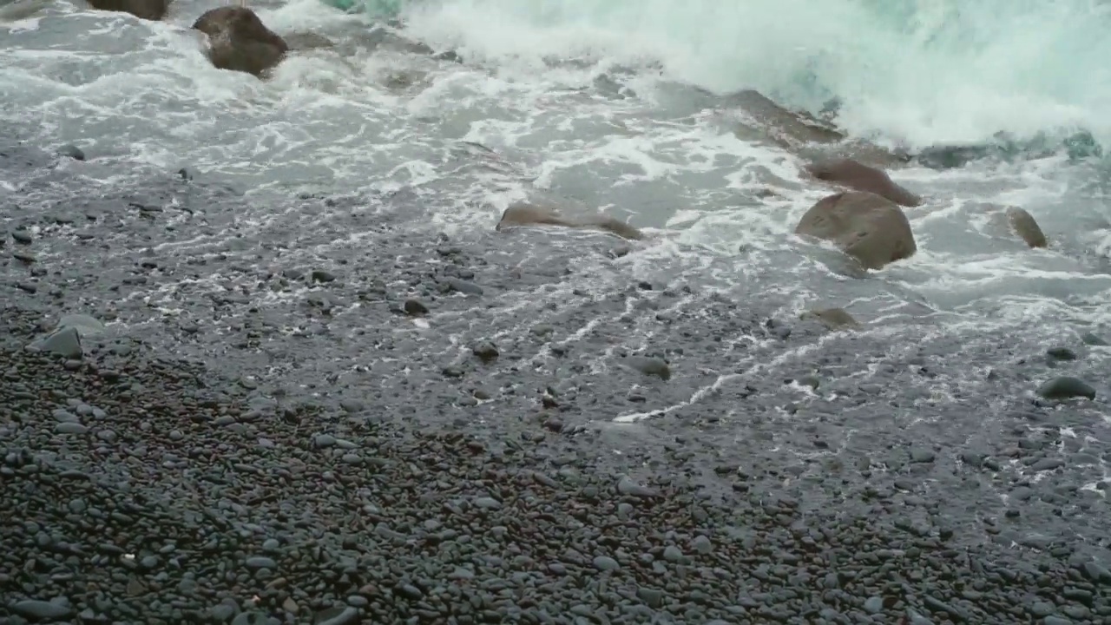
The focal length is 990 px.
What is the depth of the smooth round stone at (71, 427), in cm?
677.0
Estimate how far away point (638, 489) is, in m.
6.922
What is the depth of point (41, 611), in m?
5.195
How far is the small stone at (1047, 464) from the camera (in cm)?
768.0
